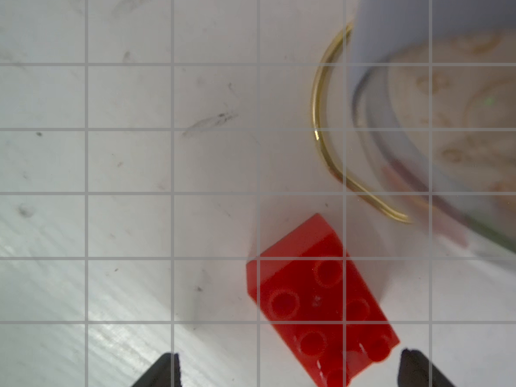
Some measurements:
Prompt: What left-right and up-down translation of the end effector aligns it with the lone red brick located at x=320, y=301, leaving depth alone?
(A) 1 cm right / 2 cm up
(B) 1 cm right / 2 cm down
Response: A

